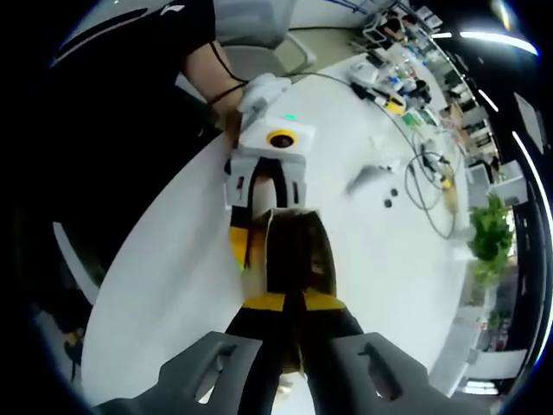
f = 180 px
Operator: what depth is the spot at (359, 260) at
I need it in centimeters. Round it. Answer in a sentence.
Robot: Along the camera's viewing axis, the spot at (359, 260) is 33 cm out.
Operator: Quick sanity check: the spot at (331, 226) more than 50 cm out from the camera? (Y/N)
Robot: N.
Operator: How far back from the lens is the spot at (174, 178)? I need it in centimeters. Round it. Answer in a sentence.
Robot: From the lens, the spot at (174, 178) is about 23 cm away.
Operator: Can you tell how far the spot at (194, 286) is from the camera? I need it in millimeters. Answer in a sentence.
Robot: The spot at (194, 286) lies at roughly 211 mm from the camera.
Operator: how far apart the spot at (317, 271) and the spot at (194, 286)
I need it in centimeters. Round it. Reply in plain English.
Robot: Straight-line distance, the spot at (317, 271) to the spot at (194, 286): 19 cm.
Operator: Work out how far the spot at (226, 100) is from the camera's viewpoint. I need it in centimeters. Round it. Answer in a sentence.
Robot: From the viewpoint of this photo, the spot at (226, 100) is 24 cm away.
